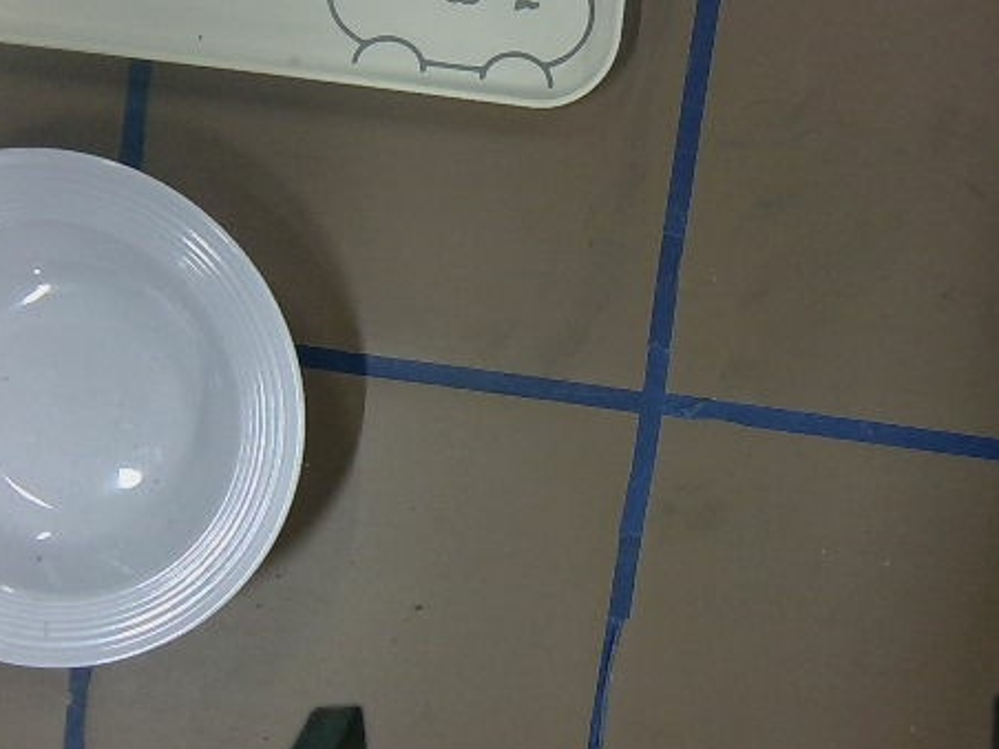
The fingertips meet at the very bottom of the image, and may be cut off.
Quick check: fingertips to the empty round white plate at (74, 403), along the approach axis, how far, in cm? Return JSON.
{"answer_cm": 30.3}

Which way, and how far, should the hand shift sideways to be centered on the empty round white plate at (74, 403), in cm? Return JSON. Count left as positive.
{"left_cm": 24.8}

